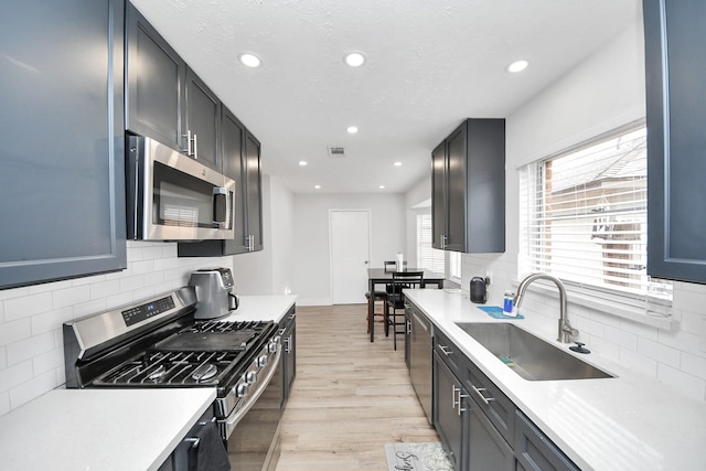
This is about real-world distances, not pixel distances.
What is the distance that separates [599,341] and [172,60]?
2528 millimetres

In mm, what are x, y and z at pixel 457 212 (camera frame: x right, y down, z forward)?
(911, -202, 2379)

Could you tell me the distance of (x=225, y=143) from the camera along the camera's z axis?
1930 mm

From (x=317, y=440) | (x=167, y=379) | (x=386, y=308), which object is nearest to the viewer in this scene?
(x=167, y=379)

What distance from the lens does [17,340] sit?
0.96m

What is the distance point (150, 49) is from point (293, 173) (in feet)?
9.28

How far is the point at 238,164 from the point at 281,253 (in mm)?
2702

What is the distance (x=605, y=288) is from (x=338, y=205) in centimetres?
486

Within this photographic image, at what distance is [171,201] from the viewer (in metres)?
1.20

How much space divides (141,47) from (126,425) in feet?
4.56

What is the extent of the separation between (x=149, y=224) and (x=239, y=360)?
2.39ft

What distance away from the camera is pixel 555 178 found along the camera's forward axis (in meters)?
1.78

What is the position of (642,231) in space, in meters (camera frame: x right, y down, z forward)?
(1.27, -0.02, 1.20)

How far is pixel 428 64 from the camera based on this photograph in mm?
1464

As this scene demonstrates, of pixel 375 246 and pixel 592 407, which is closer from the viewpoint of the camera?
pixel 592 407

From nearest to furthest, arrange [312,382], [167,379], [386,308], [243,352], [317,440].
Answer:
1. [167,379]
2. [243,352]
3. [317,440]
4. [312,382]
5. [386,308]

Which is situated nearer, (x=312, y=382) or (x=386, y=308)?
(x=312, y=382)

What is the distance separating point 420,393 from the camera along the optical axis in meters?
2.33

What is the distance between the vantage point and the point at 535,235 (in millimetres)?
1964

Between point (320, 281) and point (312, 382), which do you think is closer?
point (312, 382)

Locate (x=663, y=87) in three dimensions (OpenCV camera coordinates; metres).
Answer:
(0.80, -0.38, 0.71)

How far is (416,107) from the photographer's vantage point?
1965 millimetres

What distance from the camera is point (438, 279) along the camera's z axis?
12.5 feet
